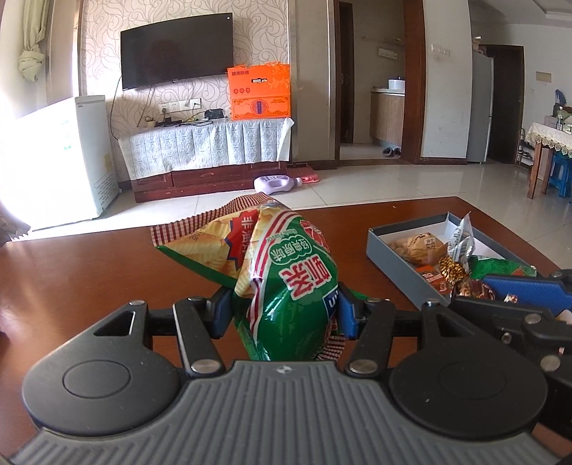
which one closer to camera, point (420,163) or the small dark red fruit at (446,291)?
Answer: No small dark red fruit in view
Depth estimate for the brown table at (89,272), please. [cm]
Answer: 33.5
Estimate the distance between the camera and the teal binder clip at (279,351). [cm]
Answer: No teal binder clip in view
